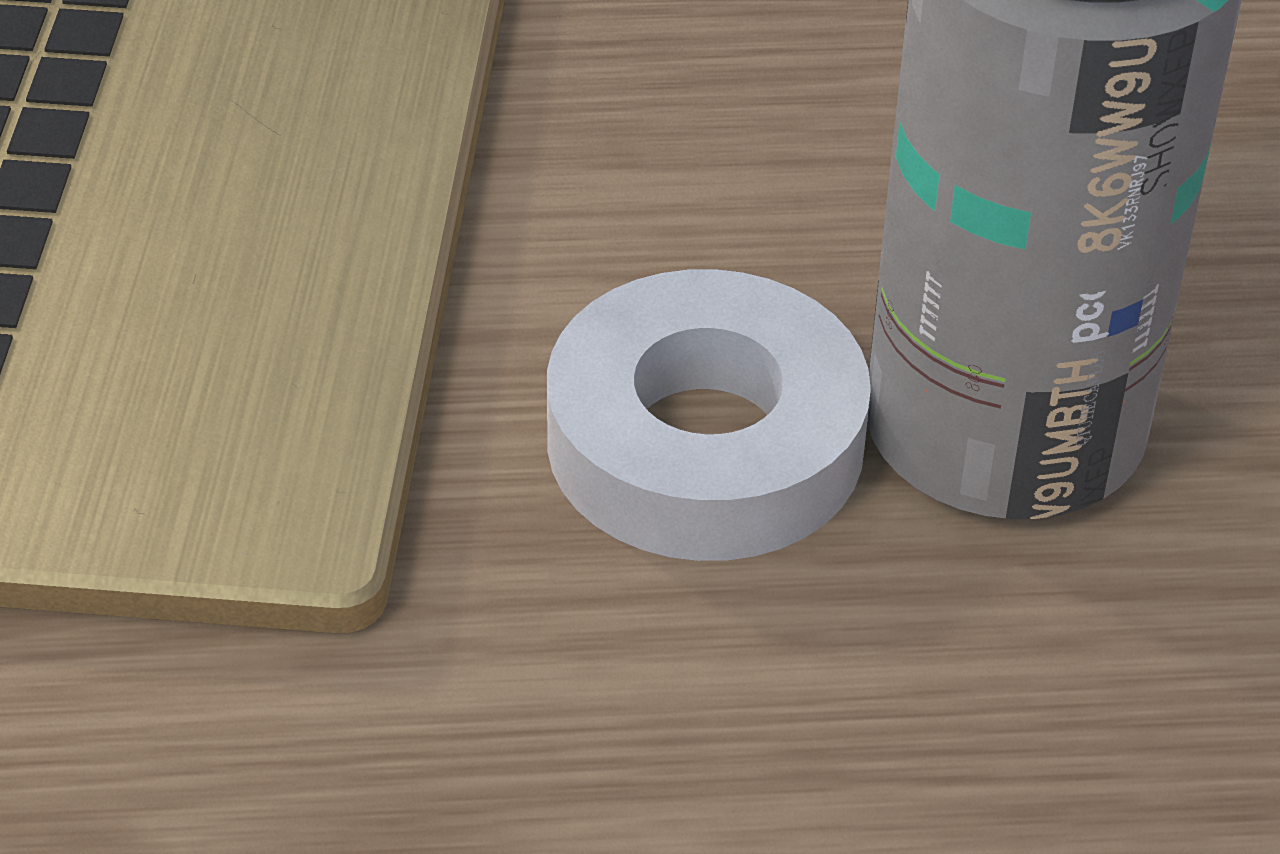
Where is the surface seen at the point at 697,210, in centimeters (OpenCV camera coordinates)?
(1.4, -5.1, 67.1)

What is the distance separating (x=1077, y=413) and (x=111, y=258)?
221mm

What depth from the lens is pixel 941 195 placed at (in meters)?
0.545

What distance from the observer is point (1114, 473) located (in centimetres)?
59.8

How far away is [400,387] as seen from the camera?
0.612 m

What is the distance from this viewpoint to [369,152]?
2.184 ft

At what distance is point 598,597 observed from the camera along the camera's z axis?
58.8 centimetres

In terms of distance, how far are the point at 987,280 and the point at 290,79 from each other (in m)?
0.209

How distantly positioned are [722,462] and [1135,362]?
87 millimetres

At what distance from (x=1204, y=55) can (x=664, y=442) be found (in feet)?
0.468

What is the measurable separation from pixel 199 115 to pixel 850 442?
0.611ft

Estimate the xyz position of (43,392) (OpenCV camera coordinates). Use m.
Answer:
(-0.128, -0.007, 0.610)

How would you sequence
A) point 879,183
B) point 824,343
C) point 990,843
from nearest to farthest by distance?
point 990,843 < point 824,343 < point 879,183

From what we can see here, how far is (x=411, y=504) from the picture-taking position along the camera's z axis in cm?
60.5

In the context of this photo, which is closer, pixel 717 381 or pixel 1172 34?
pixel 1172 34

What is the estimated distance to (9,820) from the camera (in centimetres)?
54.7

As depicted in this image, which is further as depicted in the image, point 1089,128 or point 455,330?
point 455,330

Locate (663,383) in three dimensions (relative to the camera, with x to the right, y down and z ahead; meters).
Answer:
(0.005, -0.010, 0.625)

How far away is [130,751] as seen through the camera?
0.559 meters

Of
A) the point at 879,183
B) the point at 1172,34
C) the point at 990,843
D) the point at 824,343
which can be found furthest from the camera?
the point at 879,183

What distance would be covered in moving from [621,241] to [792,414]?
0.278 ft

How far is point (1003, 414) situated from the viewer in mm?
575

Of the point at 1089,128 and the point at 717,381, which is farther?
the point at 717,381
